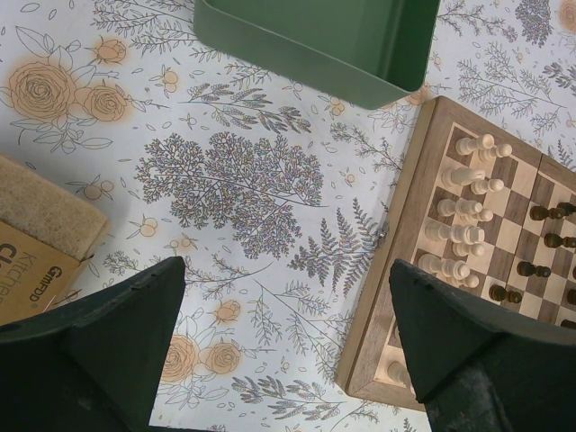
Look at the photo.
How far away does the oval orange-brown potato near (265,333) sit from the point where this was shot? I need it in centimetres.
I can't spot any oval orange-brown potato.
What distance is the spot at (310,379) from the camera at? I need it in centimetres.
31.6 centimetres
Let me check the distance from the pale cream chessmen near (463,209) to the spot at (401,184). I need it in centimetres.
5.8 centimetres
